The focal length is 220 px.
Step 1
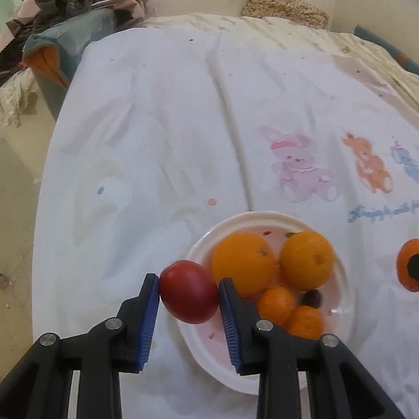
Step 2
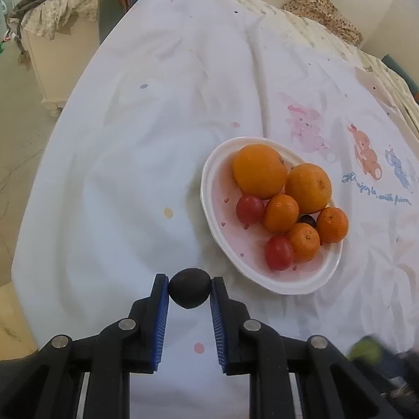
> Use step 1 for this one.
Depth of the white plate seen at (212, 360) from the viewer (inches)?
7
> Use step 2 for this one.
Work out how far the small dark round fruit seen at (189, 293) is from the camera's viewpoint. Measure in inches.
4
